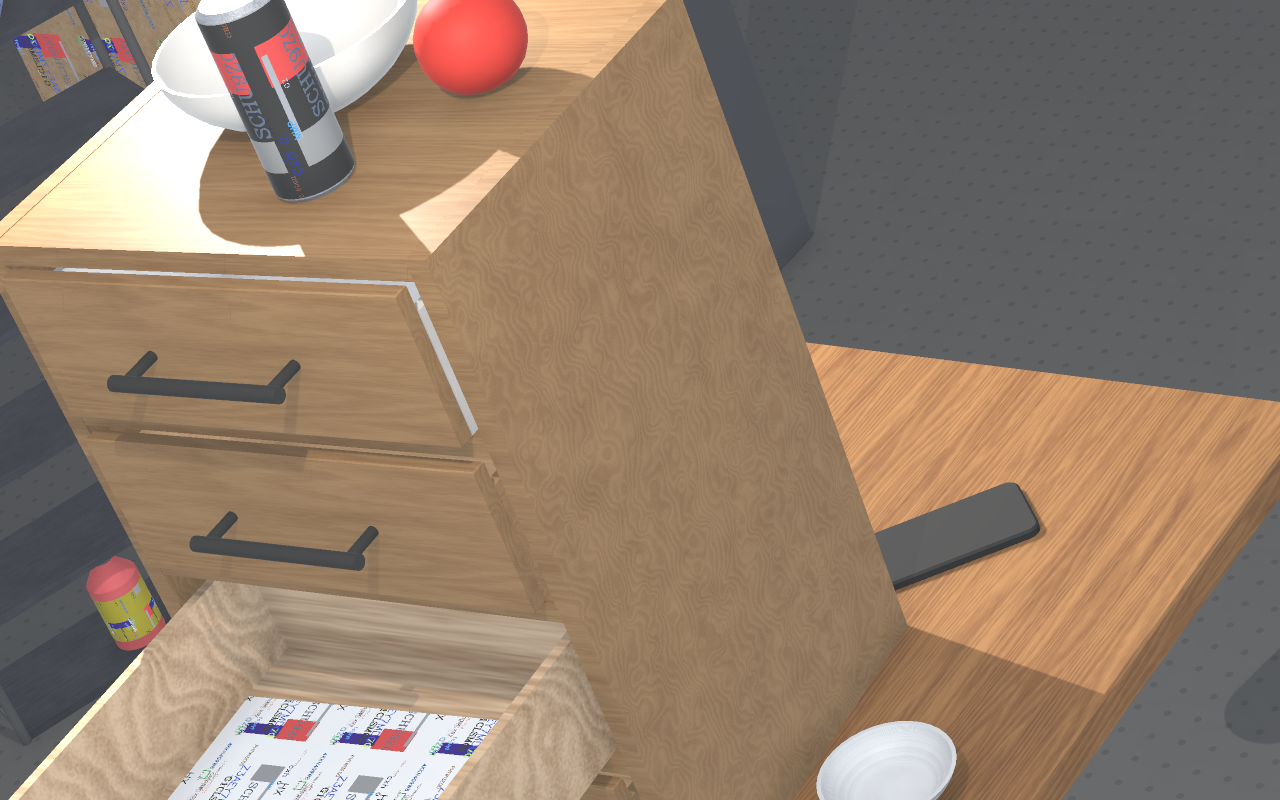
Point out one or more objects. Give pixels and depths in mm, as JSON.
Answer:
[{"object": "phone", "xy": [957, 534], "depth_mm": 2258}]

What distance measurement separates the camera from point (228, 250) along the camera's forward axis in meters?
1.824

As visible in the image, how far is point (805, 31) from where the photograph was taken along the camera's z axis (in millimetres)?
4823

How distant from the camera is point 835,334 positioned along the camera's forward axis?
405.4 cm

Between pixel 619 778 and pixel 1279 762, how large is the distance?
1336 millimetres

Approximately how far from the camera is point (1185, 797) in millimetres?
3106

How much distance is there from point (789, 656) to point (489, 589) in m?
0.280

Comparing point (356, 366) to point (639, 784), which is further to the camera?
point (639, 784)

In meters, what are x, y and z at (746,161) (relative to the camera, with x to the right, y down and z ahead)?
(0.147, -0.329, 4.147)

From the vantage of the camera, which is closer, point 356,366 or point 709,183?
point 356,366

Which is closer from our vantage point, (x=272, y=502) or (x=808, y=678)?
(x=272, y=502)

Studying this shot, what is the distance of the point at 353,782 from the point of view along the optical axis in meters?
2.011

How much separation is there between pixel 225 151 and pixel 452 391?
266mm

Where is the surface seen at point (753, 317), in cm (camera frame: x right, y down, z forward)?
(7.6, -5.5, 201.1)

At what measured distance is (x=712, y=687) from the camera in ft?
6.545

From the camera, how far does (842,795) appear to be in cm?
205.8

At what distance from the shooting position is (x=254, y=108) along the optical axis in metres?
1.805

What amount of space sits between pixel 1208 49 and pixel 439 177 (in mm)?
2737
